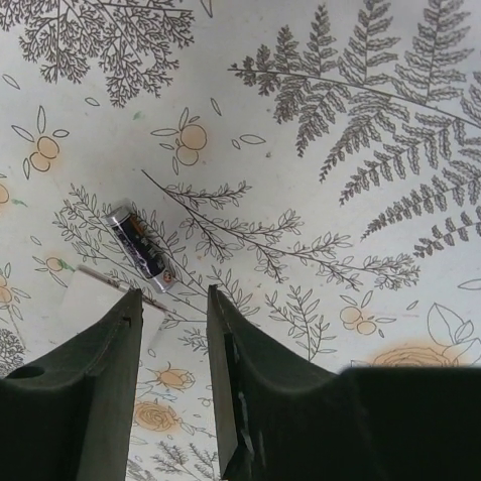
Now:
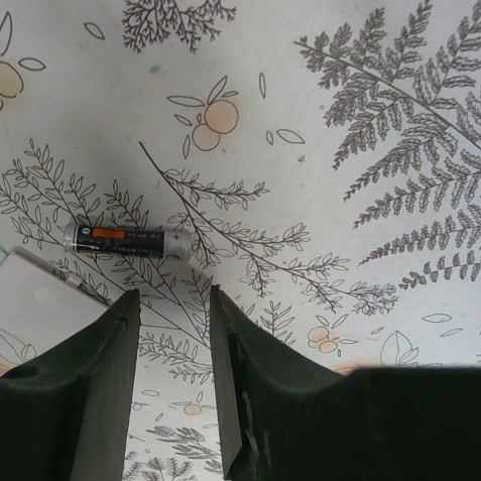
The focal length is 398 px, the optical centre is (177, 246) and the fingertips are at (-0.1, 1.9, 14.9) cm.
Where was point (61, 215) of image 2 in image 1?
[103, 235]
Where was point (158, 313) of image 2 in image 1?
[196, 308]
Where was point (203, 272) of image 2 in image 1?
[221, 266]
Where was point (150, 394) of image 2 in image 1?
[211, 389]
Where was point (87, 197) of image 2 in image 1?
[117, 218]
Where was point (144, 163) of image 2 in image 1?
[149, 184]
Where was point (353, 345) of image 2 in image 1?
[393, 323]
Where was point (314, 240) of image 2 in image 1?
[308, 222]
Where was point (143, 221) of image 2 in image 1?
[162, 230]
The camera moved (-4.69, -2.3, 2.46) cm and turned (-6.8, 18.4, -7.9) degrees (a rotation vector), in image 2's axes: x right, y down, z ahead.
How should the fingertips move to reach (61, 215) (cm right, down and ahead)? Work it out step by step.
Match in image 1: (103, 235)
Lens distortion: small
Without the rotation = (103, 235) rotated by (6.8, -18.4, 7.9) degrees = (-39, 162)
Shift in x = -39 − 61 = -100 px
Pixels from centre = -39 − 177 = -216 px
Depth = (focal length × move right − pixels from centre × move ahead) ÷ shift = (398 × (-4.69) − (-216) × 2.46) ÷ (-100) = (-1866.62 − (-531.36)) ÷ (-100) = -1335.26 ÷ (-100) = 13.4 cm
Right of the camera = (x − centre x) × depth ÷ focal length = (61 − 177) × 13.4 ÷ 398 = -3.9 cm
Down from the camera = (y − centre y) × depth ÷ focal length = (215 − 246) × 13.4 ÷ 398 = -1.0 cm
From the fingertips = (right, down, depth) − fingertips = (-3.9, -1.0, 13.4) − (-0.1, 1.9, 14.9) = (-3.8, -2.9, -1.5) cm
Is that point where the fingertips would close? no
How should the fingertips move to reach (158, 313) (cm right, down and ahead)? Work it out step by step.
Match in image 1: (196, 308)
Lens distortion: small
Without the rotation = (196, 308) rotated by (6.8, -18.4, 7.9) degrees = (60, 255)
Shift in x = 60 − 158 = -98 px
Pixels from centre = 60 − 177 = -117 px
Depth = (focal length × move right − pixels from centre × move ahead) ÷ shift = (398 × (-4.69) − (-117) × 2.46) ÷ (-98) = (-1866.62 − (-287.82)) ÷ (-98) = -1578.8 ÷ (-98) = 16.1 cm
Right of the camera = (x − centre x) × depth ÷ focal length = (158 − 177) × 16.1 ÷ 398 = -0.8 cm
Down from the camera = (y − centre y) × depth ÷ focal length = (313 − 246) × 16.1 ÷ 398 = 2.7 cm
From the fingertips = (right, down, depth) − fingertips = (-0.8, 2.7, 16.1) − (-0.1, 1.9, 14.9) = (-0.7, 0.8, 1.2) cm
Is that point where the fingertips would close? maybe
